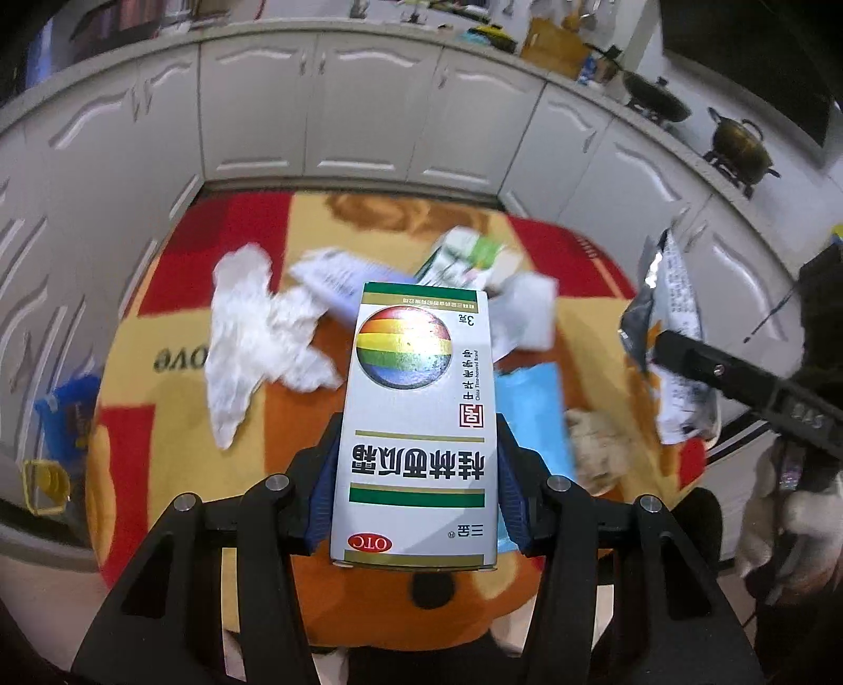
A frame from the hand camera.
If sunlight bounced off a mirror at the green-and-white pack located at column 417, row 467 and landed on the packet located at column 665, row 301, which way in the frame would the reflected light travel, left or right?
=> Right.
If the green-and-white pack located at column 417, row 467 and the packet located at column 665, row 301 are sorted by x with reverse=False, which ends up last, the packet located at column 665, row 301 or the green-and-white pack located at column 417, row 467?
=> The packet.
